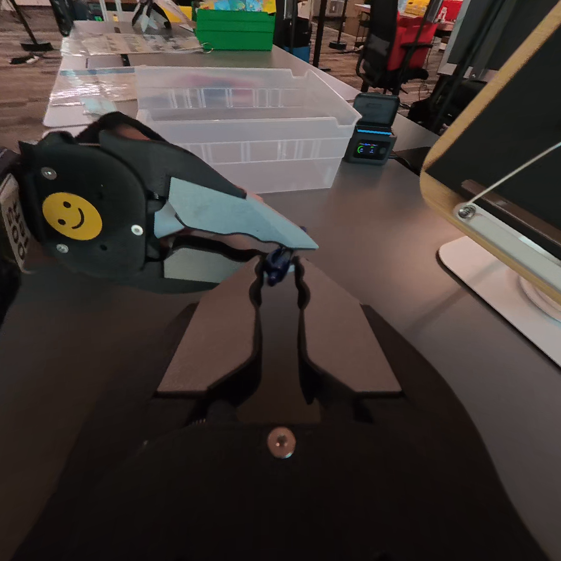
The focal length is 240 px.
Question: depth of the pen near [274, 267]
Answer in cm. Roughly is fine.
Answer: 15 centimeters.

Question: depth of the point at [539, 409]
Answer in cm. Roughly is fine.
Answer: 19 centimeters.

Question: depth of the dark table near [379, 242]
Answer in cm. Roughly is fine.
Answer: 30 centimeters.

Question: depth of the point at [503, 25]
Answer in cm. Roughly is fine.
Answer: 48 centimeters.

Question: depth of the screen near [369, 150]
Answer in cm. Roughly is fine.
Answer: 40 centimeters.

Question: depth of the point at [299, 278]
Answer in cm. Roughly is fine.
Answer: 13 centimeters.

